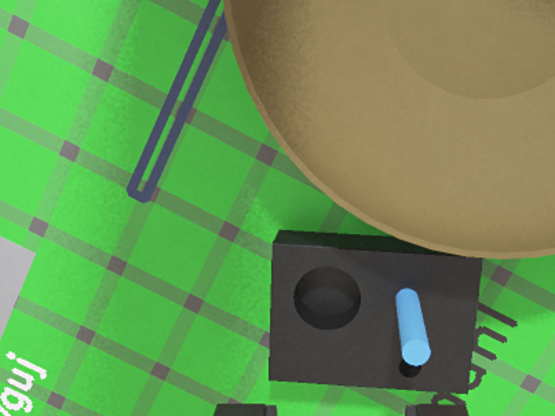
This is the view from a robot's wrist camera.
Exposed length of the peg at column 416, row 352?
Roughly 41 millimeters
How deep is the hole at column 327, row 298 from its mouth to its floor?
Roughly 13 millimeters
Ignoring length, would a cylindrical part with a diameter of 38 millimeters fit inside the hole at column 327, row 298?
No
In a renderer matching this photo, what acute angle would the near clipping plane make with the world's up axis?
Roughly 75 degrees
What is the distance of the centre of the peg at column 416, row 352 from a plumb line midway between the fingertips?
Roughly 22 millimeters
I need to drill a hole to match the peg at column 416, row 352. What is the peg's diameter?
Roughly 8 millimeters
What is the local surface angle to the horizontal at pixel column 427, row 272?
Roughly 0 degrees
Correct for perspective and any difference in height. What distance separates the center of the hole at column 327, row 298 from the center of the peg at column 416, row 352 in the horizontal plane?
Roughly 27 millimeters
